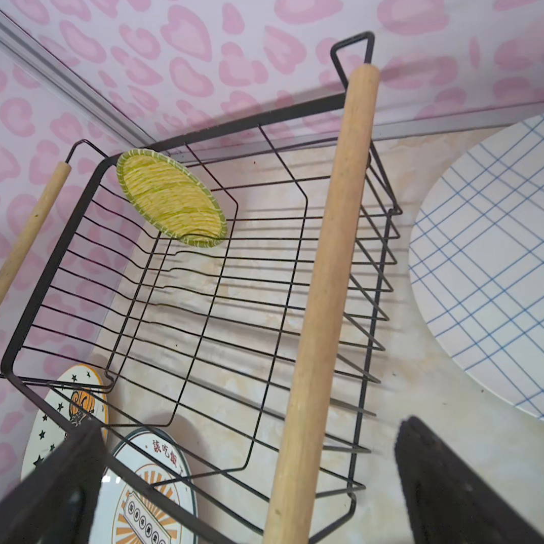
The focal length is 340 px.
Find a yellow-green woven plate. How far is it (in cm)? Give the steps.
Pixel: (166, 194)
Edge pixels: (122, 153), (219, 242)
Apparent span = √((219 − 122)² + (242 − 153)²) = 132 px
Physical span ≈ 17.3 cm
Depth = focal length × physical span ÷ apparent span = 340 × 17.3 ÷ 132 = 44.6 cm
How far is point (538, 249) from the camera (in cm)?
28.4
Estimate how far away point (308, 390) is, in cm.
15.6
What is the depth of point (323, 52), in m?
0.388
